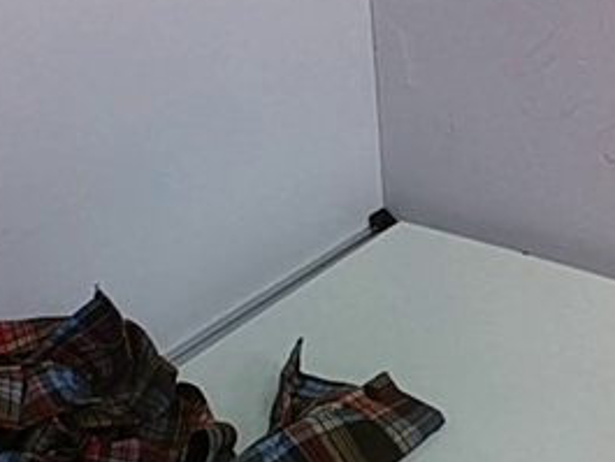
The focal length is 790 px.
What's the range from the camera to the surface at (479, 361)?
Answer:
~65.8 centimetres
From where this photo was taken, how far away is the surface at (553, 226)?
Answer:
~82.6 centimetres
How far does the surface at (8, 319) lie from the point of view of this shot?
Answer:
~59.9 centimetres
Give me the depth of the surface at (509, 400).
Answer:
~60.5 centimetres
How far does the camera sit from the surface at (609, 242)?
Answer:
~78.7 centimetres
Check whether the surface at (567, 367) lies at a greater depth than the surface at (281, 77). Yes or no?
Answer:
no
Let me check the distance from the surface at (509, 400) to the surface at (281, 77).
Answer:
~39.3 centimetres
